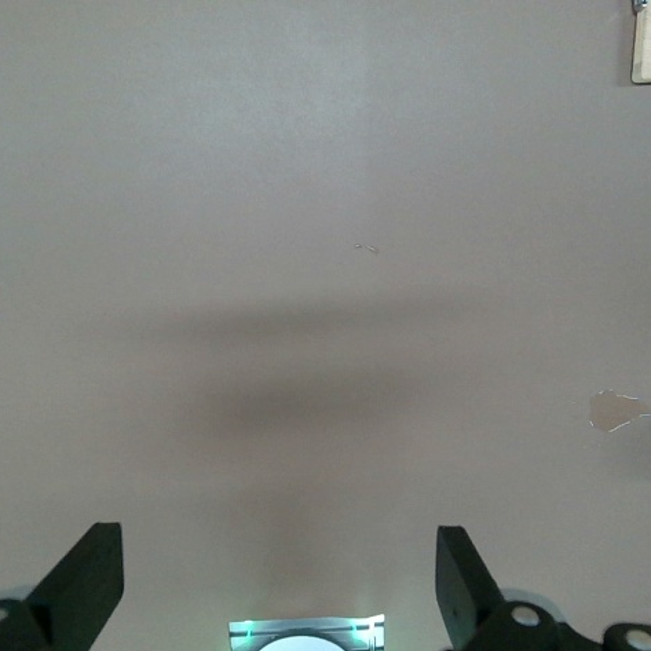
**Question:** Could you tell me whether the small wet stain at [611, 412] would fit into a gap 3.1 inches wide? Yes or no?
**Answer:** Yes

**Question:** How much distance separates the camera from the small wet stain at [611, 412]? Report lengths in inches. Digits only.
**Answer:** 23.4

